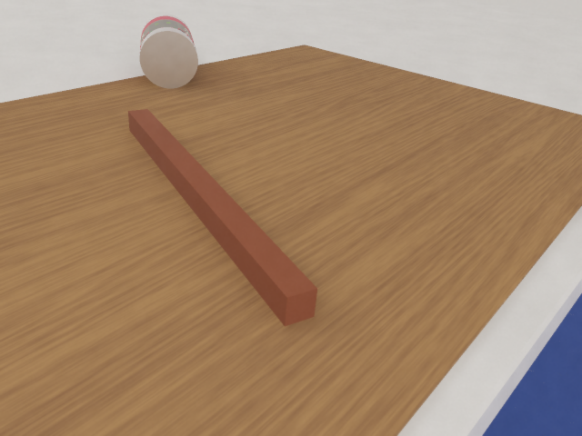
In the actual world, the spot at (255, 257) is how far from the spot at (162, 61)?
~285 mm
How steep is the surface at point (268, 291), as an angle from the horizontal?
~90°
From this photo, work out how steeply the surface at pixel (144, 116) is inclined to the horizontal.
~0°
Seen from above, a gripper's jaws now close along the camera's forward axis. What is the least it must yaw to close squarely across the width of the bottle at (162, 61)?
~77°
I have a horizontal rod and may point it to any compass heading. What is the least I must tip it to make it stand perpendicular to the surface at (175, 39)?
~0°
